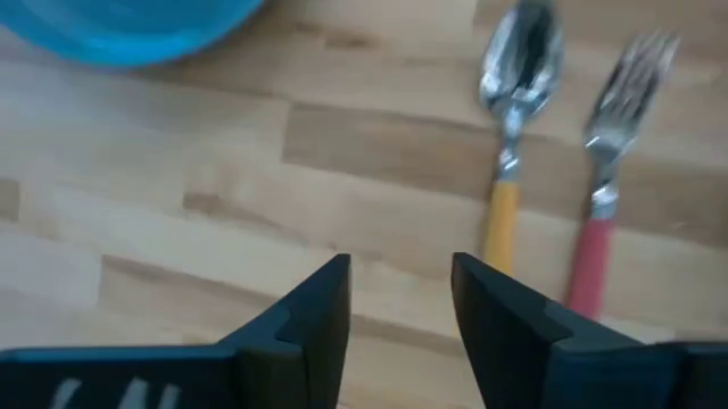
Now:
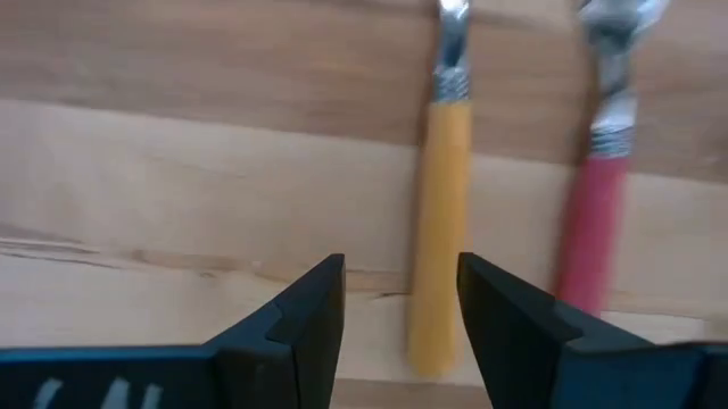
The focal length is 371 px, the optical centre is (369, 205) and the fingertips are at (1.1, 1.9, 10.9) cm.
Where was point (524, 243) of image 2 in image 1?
[549, 268]
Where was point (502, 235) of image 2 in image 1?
[534, 261]
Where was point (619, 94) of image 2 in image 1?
[609, 183]
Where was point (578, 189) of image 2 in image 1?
[583, 236]
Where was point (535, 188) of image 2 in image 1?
[556, 233]
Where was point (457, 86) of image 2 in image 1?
[511, 173]
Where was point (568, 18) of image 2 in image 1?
[581, 140]
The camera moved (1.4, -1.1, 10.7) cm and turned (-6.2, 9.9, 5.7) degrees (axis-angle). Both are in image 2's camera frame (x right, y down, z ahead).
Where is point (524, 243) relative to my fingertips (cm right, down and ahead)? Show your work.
Same point in image 1: (549, 268)
Lens distortion: small
With the camera's turn undone = (549, 268) rotated by (6.2, -9.9, -5.7) degrees = (477, 211)
Disparity in x = 477 − 524 = -47 px
Pixels from centre = 477 − 369 = 108 px
Depth = (focal length × move right − pixels from centre × move ahead) / disparity = (371 × 1.4 − 108 × 10.7) / (-47) = (519.4 − 1155.6) / (-47) = -636.2 / (-47) = 13.5 cm
Right of the camera = (x − centre x) × depth / focal length = (524 − 369) × 13.5 / 371 = 5.6 cm
Down from the camera = (y − centre y) × depth / focal length = (243 − 205) × 13.5 / 371 = 1.4 cm
From the fingertips = (right, down, depth) − fingertips = (5.6, 1.4, 13.5) − (1.1, 1.9, 10.9) = (4.5, -0.5, 2.6) cm
If I closed now, would that point be between the fingertips? no
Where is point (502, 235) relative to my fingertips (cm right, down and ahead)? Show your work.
Same point in image 1: (534, 261)
Lens distortion: small
With the camera's turn undone = (534, 261) rotated by (6.2, -9.9, -5.7) degrees = (464, 206)
Disparity in x = 464 − 502 = -38 px
Pixels from centre = 464 − 369 = 95 px
Depth = (focal length × move right − pixels from centre × move ahead) / disparity = (371 × 1.4 − 95 × 10.7) / (-38) = (519.4 − 1016.5) / (-38) = -497.1 / (-38) = 13.1 cm
Right of the camera = (x − centre x) × depth / focal length = (502 − 369) × 13.1 / 371 = 4.7 cm
Down from the camera = (y − centre y) × depth / focal length = (235 − 205) × 13.1 / 371 = 1.1 cm
From the fingertips = (right, down, depth) − fingertips = (4.7, 1.1, 13.1) − (1.1, 1.9, 10.9) = (3.6, -0.8, 2.2) cm
If I closed now, would that point be between the fingertips? no
